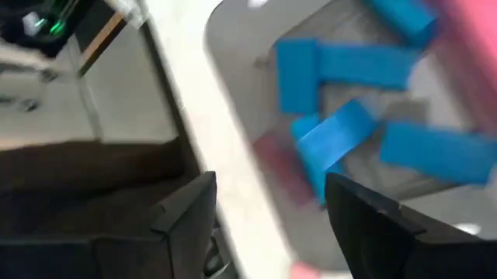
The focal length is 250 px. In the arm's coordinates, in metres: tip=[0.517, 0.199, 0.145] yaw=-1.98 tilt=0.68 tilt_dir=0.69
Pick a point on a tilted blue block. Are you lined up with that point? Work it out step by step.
Tilted blue block: pixel (335, 138)
Going straight down, the gripper lands at: (340, 157)
Offset right in the picture ≈ -0.004 m
Offset up in the picture ≈ 0.015 m
Picture right, in the arm's axes = (cos(yaw), sin(yaw)) = (cos(-1.98), sin(-1.98)) = (-0.398, -0.917)
Picture up, in the arm's axes = (-sin(yaw), cos(yaw)) = (0.917, -0.398)
Move = offset right × picture right + offset up × picture up = -0.004 × (-0.398, -0.917) + 0.015 × (0.917, -0.398) = (0.015, -0.002) m
Target = tip + move = (0.517, 0.199) + (0.015, -0.002) = (0.532, 0.197) m
Length of the move = √(0.015² + (-0.002)²) = 0.015 m
Lined up (within 0.02 m)? 0.015 < 0.02, so yes
